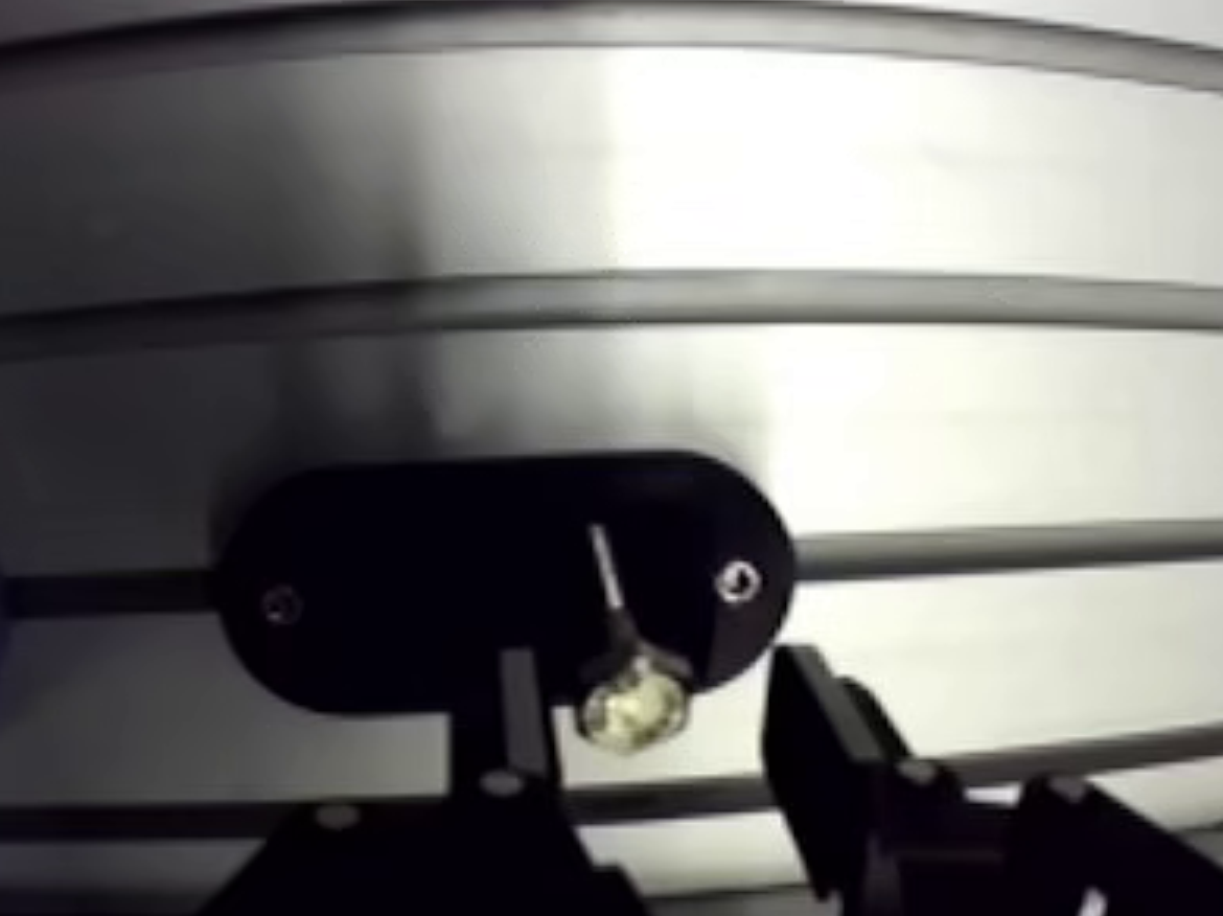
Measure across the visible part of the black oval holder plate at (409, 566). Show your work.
Real span ≈ 10.4 cm
Edges: (214, 599), (793, 567)
Span in pixels = √((793 − 214)² + (599 − 567)²) = 580 px
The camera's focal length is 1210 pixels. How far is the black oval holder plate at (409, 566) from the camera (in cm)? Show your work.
Depth = focal length × real span / span in pixels = 1210 × 10.4 / 580 = 21.7 cm
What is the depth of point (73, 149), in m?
0.195
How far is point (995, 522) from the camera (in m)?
0.220
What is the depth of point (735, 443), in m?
0.215
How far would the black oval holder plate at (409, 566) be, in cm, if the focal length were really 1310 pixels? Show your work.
Depth = focal length × real span / span in pixels = 1310 × 10.4 / 580 = 23.5 cm
